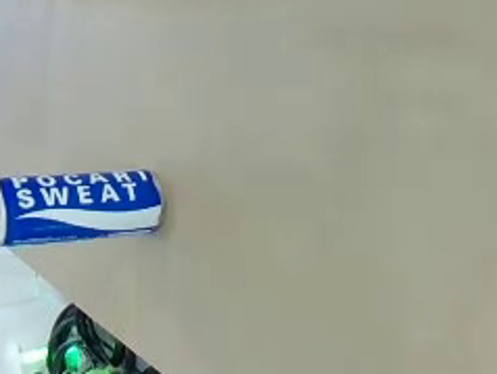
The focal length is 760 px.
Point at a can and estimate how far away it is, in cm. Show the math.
Pixel: (117, 203)
Endpoints: (71, 173), (74, 240)
Size in the image = sqrt((74 - 71)^2 + (240 - 173)^2) = 67 px
Physical size ≈ 4.6 cm
Distance = focal length * physical size / size in the image = 760 * 4.6 / 67 = 52.2 cm
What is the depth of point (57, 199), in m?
0.502
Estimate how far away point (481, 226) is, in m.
0.329
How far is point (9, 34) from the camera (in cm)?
89.3
